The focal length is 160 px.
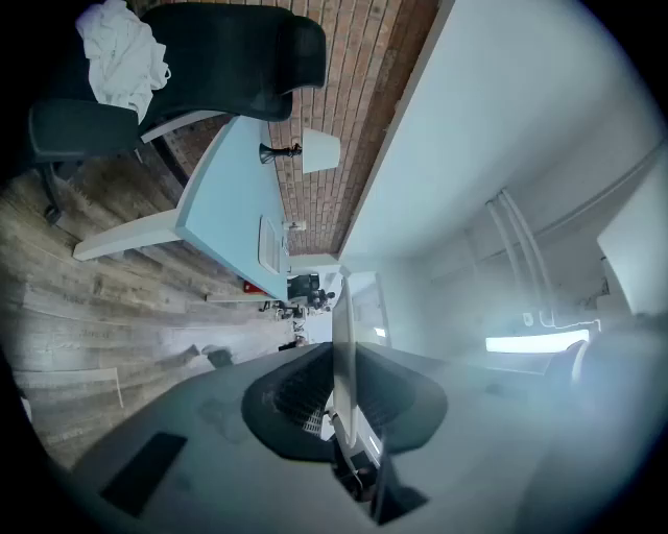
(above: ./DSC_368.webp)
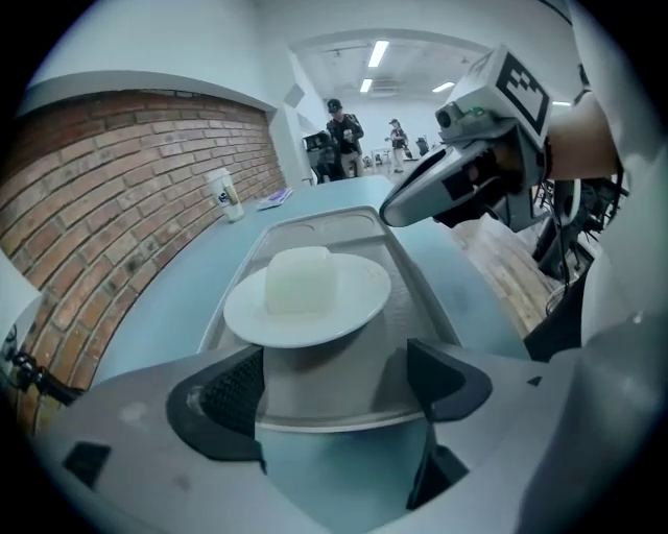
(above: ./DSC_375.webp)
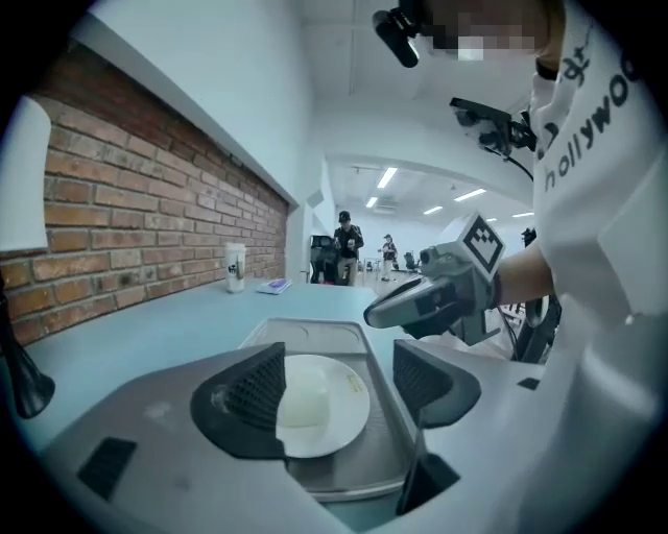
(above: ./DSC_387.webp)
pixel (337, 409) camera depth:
0.15 m
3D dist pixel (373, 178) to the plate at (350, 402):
4.56 m
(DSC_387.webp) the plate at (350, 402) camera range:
0.16 m
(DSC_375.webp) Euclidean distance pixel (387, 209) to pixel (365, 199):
0.29 m
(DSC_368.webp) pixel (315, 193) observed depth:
1.26 m
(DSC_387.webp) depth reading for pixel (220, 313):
0.38 m
